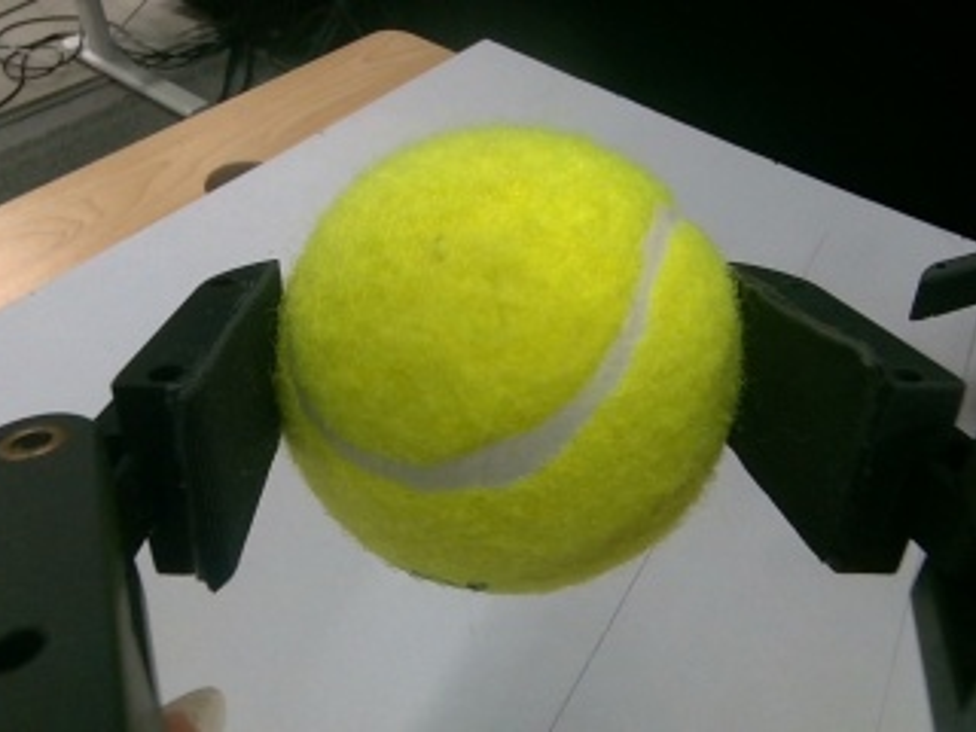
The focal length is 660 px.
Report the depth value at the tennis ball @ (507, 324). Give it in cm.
About 7.5 centimeters
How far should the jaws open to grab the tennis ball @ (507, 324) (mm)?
About 62 millimeters
